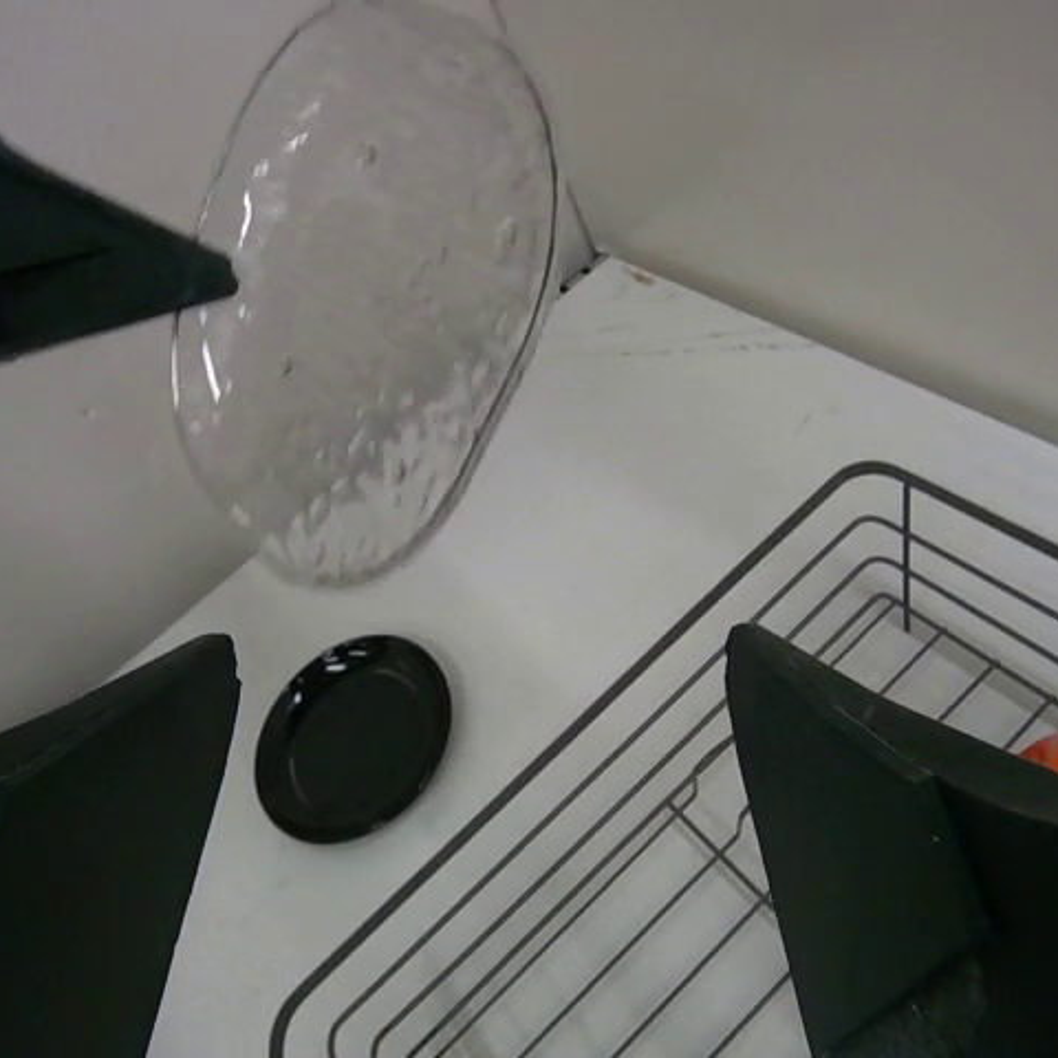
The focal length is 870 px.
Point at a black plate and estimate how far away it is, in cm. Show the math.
Position in the image: (353, 739)
Endpoints: (274, 820), (433, 661)
Apparent size = sqrt((433 - 274)^2 + (820 - 661)^2) = 225 px
True size: about 14.6 cm
Distance = focal length * true size / apparent size = 870 * 14.6 / 225 = 56.5 cm
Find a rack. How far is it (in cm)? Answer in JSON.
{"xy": [591, 920], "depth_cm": 46.9}
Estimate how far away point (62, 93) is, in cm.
56.6
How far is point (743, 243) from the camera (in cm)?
66.3
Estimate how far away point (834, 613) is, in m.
0.520
